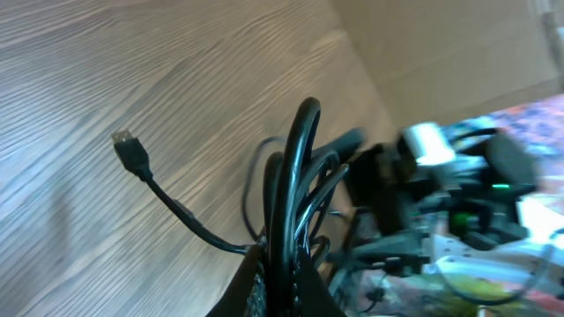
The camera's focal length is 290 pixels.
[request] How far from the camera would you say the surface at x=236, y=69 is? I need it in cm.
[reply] 52.6 cm.
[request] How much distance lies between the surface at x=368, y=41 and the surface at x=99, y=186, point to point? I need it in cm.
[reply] 82.8 cm.
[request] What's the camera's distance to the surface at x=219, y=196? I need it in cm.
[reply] 44.4 cm.
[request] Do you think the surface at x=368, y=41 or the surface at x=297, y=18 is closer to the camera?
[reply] The surface at x=297, y=18.
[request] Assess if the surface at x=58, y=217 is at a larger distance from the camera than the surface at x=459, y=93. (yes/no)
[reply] No.
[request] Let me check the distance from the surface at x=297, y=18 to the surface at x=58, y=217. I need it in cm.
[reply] 64.2 cm.
